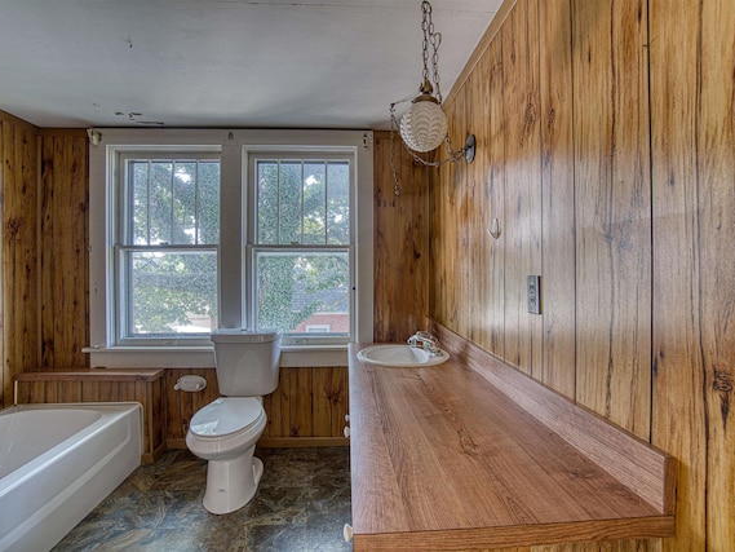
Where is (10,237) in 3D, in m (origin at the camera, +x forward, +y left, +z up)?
(2.31, 2.41, 0.26)

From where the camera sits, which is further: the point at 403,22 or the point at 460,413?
the point at 403,22

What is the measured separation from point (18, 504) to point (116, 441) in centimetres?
63

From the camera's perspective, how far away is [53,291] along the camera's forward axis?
98.1 inches

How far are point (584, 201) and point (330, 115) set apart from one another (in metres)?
1.85

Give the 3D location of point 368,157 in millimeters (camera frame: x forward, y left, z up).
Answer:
(2484, -13, 879)

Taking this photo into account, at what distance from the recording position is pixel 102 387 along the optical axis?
232cm

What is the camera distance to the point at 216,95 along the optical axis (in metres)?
2.02

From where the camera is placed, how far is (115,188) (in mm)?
2538

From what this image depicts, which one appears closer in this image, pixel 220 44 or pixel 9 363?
pixel 220 44

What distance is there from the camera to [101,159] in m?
2.46

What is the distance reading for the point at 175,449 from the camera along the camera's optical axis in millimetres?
2460

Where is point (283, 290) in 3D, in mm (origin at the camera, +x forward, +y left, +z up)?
(2568, 637, -108)

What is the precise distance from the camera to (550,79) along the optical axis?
3.35 ft

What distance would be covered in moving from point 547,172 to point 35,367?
3413mm

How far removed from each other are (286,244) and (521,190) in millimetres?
1800

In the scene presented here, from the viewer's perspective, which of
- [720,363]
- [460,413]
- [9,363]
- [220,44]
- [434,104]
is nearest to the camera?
[720,363]

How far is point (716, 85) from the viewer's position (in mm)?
563

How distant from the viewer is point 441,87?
1.95 m

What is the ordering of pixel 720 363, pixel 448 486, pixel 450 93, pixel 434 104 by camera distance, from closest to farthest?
pixel 720 363, pixel 448 486, pixel 434 104, pixel 450 93

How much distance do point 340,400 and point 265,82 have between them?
2.13 meters

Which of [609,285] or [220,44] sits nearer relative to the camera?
[609,285]

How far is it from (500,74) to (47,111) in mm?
2795
